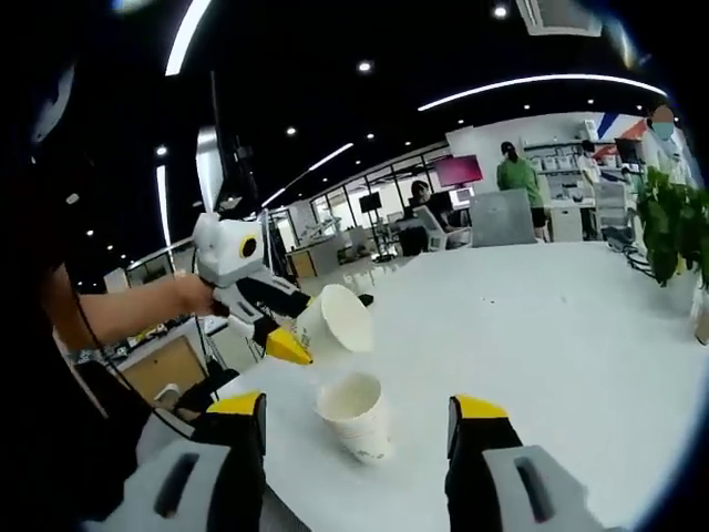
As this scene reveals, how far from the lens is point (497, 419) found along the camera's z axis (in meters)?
0.073

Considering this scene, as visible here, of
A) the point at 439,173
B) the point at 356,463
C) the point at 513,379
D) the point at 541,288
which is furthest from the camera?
the point at 439,173

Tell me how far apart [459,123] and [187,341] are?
5702 mm

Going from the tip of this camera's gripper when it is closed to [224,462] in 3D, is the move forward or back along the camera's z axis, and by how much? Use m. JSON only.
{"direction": "back", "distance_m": 0.081}

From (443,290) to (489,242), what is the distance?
0.959 metres

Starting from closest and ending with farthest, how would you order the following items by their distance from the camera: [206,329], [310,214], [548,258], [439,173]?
1. [206,329]
2. [548,258]
3. [439,173]
4. [310,214]

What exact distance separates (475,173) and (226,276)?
3128mm

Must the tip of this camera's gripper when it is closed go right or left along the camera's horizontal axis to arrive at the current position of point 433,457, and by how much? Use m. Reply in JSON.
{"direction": "right", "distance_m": 0.086}

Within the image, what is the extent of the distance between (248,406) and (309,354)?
0.141m

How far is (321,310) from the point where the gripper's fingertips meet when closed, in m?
0.097

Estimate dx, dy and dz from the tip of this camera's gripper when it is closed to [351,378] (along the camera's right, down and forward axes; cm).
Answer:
(-1.6, 5.6, 13.6)

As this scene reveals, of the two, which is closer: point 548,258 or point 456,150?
point 548,258

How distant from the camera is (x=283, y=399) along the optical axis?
0.422 metres

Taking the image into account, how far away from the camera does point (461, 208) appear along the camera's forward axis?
8.805 ft

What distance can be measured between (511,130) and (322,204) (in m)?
4.718

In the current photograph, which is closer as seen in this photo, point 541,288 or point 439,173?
point 541,288

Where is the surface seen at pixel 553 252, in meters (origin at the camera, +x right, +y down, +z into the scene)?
(0.800, -0.135, 0.687)

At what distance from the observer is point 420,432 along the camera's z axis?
26.7cm

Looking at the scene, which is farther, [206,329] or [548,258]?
[548,258]

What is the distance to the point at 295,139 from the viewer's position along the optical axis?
11.329ft

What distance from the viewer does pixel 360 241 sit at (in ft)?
17.923

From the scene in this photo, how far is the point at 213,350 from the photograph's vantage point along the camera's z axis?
163.7 centimetres

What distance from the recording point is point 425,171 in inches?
196.57

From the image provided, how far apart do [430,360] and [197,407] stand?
910 mm

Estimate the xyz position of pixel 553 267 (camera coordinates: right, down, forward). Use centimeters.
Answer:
(65.9, -5.9, 57.0)

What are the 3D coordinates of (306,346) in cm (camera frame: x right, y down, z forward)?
(-5.0, 6.1, 22.5)

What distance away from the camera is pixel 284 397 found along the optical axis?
428mm
